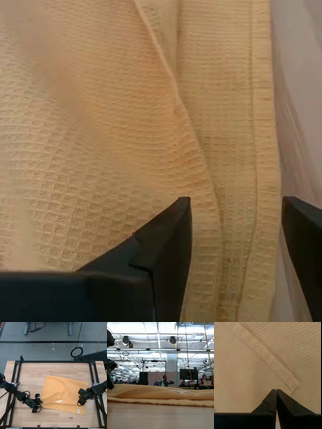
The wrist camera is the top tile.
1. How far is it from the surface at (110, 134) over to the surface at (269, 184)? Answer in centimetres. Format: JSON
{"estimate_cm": 8.0}
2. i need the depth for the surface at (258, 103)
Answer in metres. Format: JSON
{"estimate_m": 0.147}
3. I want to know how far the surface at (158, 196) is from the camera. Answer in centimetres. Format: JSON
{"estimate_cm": 12.8}
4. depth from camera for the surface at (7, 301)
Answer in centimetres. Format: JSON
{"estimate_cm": 4.1}
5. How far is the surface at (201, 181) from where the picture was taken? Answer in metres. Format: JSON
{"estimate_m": 0.131}
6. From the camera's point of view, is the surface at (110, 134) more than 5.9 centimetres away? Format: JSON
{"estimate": true}
